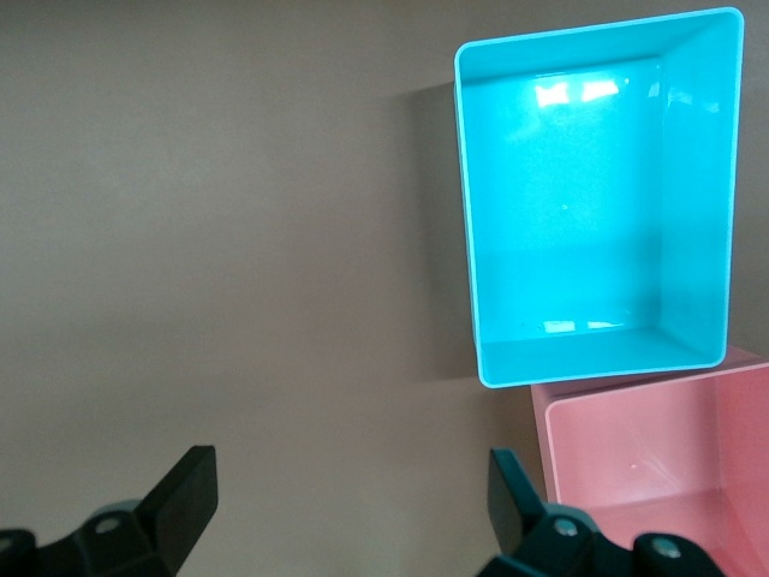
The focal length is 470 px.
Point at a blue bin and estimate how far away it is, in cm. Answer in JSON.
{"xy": [596, 129], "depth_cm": 50.0}
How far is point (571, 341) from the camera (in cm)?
52.9
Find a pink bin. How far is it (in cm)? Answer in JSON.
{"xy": [663, 453], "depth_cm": 57.7}
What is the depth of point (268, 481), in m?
0.599
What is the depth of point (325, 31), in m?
0.486
